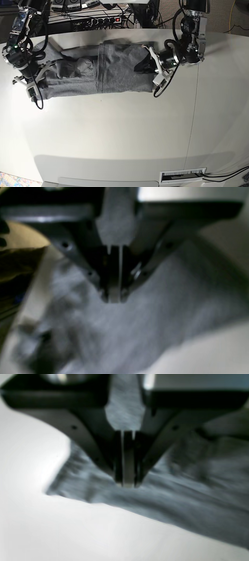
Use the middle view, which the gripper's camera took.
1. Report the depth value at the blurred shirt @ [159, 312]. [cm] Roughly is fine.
~17 centimetres
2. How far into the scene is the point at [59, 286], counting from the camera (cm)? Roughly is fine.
~24 centimetres
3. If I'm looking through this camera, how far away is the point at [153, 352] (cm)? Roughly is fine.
~19 centimetres
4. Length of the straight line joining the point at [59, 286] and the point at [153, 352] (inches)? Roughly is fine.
~7 inches
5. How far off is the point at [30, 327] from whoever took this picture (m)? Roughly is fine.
~0.32 metres
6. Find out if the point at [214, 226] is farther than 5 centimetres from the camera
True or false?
true
